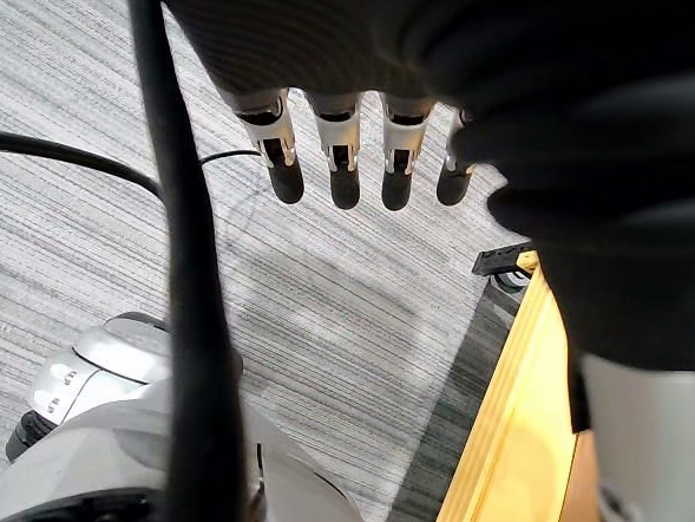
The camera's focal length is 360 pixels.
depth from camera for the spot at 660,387 2.4 in
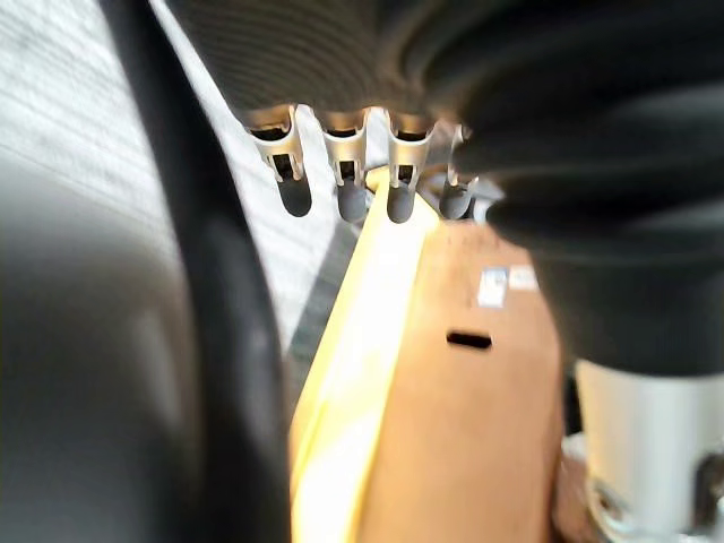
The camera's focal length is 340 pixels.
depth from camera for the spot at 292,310 29.3 in
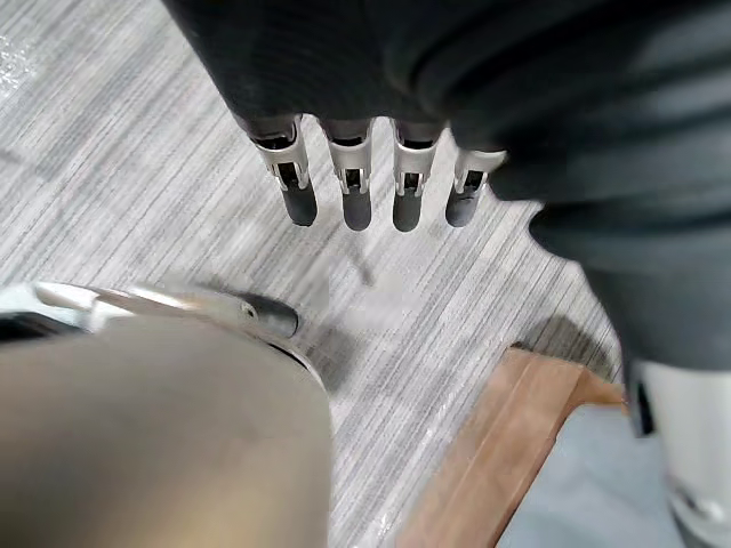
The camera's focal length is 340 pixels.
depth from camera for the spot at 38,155 21.8 in
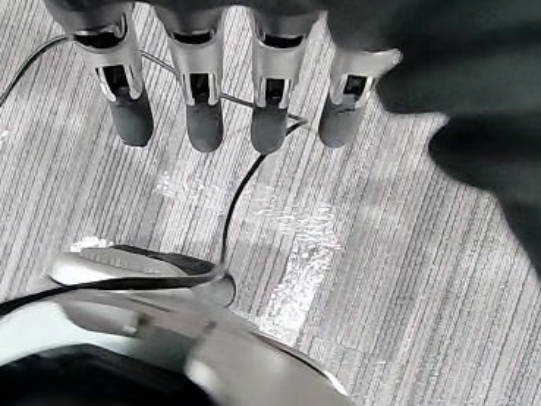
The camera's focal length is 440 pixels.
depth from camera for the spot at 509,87 2.7 in
